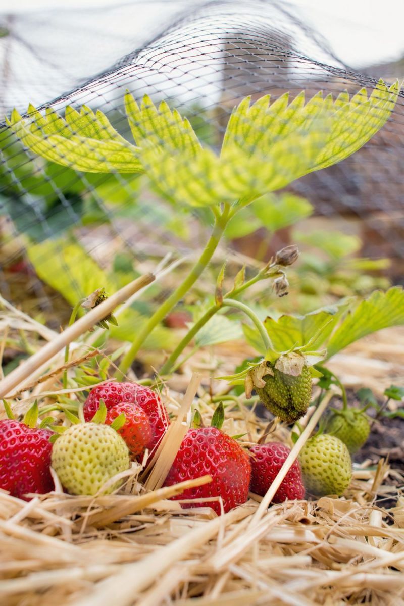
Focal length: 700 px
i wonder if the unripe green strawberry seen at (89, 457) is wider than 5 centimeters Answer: Nope
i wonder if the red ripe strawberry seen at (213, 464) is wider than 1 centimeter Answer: Yep
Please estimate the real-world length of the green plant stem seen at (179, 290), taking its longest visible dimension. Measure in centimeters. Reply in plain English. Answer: I'd put the green plant stem seen at (179, 290) at 9.0 centimeters.
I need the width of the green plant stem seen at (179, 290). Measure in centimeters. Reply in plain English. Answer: The green plant stem seen at (179, 290): about 0.4 centimeters.
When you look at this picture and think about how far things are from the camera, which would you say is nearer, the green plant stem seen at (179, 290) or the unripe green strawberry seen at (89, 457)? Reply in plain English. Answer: The unripe green strawberry is closer to the camera.
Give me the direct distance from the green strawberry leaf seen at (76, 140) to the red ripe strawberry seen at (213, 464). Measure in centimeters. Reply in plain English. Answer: I get 13.8 centimeters.
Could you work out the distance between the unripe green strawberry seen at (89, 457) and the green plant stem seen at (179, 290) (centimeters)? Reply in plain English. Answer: I get 9.2 centimeters.
